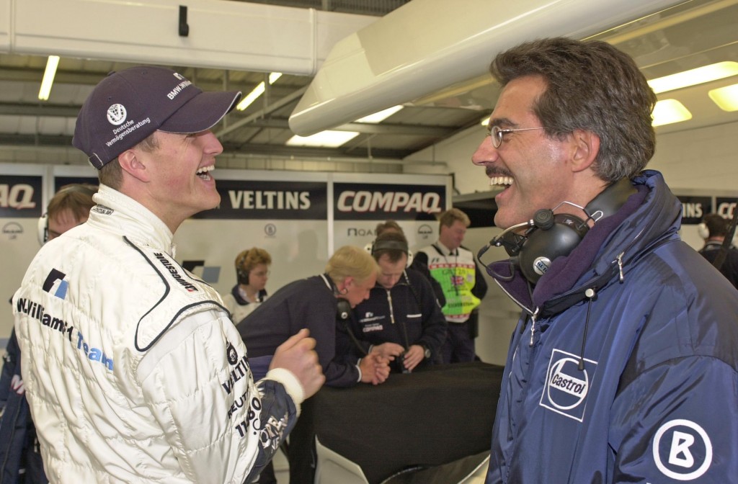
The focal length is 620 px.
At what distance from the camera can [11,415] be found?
6.24ft

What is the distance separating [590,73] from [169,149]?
800 millimetres

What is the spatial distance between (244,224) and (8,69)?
4.71 m

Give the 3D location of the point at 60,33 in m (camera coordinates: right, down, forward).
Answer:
(-1.15, -0.78, 2.31)

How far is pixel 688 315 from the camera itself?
81cm

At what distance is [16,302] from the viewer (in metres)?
1.29

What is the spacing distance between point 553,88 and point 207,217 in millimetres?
4281

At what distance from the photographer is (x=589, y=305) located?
947 millimetres

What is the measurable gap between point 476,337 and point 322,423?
11.4 ft

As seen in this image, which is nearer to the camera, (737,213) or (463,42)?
(737,213)

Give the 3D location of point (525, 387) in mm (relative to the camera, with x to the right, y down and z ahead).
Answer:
(266, 247, 1044)

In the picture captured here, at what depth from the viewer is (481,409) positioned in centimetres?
264

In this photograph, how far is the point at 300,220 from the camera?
530 centimetres

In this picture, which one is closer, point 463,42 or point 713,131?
point 463,42

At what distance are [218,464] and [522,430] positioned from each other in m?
0.51

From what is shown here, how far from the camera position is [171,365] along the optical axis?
996 mm

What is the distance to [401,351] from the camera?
3.21 m

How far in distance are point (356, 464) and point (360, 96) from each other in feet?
4.67

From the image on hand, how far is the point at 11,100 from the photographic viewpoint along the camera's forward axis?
9.73 m

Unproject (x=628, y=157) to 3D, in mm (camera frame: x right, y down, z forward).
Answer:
(442, -145, 1051)

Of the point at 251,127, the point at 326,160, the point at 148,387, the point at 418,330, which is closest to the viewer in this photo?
the point at 148,387

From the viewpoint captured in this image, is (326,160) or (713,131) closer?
(713,131)

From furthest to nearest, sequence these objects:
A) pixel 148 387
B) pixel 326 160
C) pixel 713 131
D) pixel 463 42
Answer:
pixel 326 160 → pixel 713 131 → pixel 463 42 → pixel 148 387
